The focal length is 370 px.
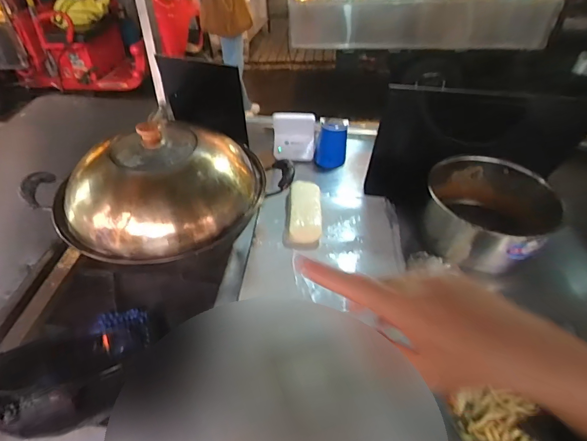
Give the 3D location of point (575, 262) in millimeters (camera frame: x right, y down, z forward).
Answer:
(659, 99, 904)

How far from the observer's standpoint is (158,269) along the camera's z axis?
724 millimetres

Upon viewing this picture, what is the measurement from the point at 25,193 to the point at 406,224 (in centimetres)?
79.2

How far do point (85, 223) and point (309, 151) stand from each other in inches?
23.51

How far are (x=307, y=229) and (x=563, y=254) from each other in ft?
2.030

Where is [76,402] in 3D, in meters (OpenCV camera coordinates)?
(-0.267, 0.223, 0.441)

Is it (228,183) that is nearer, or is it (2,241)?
(228,183)

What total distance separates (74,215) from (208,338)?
0.333 m

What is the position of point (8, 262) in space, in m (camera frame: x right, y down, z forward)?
(-0.856, 0.126, 1.064)

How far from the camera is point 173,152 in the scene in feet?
2.117

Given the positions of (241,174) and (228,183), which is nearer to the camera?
(228,183)

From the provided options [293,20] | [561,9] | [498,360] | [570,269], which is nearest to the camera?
[498,360]

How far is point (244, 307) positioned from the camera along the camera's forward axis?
692 millimetres

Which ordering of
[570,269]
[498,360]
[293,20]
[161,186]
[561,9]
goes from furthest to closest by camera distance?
1. [293,20]
2. [561,9]
3. [570,269]
4. [161,186]
5. [498,360]

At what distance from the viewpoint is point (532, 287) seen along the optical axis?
2.623 feet

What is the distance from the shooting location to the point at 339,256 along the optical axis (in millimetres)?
795

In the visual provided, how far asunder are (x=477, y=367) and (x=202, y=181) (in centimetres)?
50.8

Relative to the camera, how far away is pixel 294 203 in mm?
851

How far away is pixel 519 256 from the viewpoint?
2.408 feet

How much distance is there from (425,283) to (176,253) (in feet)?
1.482

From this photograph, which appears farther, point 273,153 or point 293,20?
point 293,20

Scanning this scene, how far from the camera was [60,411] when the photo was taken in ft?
1.360

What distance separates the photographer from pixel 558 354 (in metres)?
0.223
